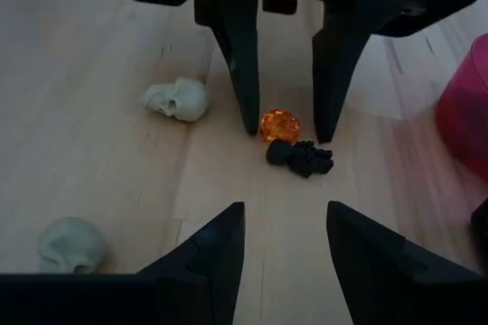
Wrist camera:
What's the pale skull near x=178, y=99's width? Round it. 2cm.
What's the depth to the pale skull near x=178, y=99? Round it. 15cm.
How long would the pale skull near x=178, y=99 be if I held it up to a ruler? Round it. 3cm.
